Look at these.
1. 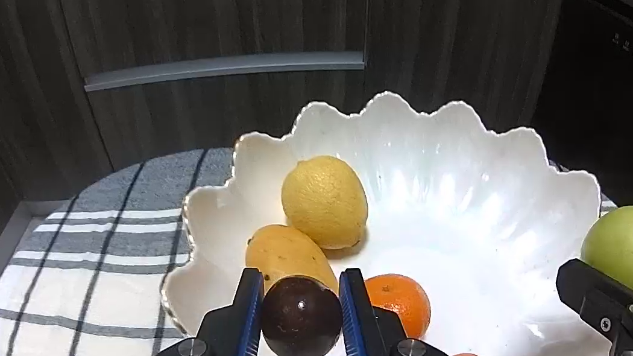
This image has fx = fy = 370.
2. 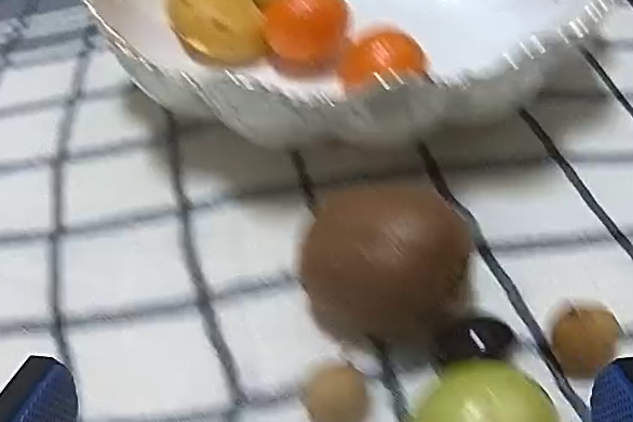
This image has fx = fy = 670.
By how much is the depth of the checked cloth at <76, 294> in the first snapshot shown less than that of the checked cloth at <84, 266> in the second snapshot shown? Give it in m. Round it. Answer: 0.04
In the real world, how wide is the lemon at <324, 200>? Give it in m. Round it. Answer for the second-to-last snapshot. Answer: 0.05
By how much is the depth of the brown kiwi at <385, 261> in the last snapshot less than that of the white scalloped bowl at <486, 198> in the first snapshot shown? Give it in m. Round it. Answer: 0.05
